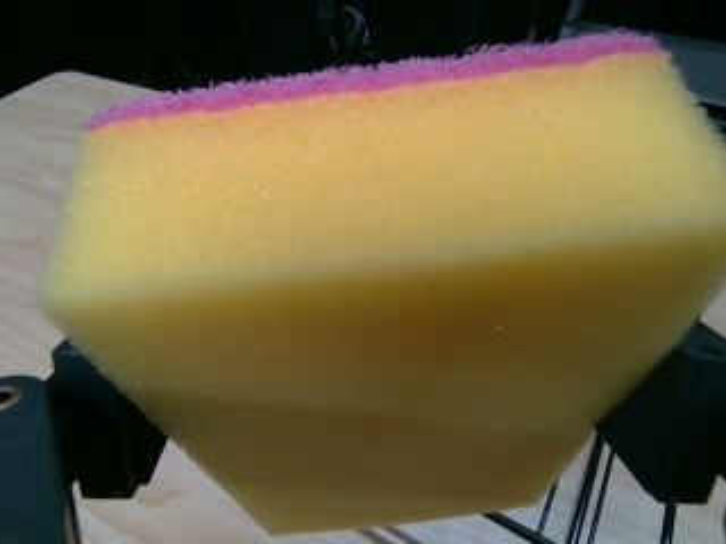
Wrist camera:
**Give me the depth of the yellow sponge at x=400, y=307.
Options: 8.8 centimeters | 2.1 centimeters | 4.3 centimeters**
4.3 centimeters

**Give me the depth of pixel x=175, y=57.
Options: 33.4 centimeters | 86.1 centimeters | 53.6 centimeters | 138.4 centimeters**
138.4 centimeters

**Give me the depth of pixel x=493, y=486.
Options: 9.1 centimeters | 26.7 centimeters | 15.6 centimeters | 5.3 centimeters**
9.1 centimeters

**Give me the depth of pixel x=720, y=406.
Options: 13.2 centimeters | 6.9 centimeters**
6.9 centimeters

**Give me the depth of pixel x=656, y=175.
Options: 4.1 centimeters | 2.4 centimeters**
4.1 centimeters

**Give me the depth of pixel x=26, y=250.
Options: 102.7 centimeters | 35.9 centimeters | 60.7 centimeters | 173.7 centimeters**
35.9 centimeters

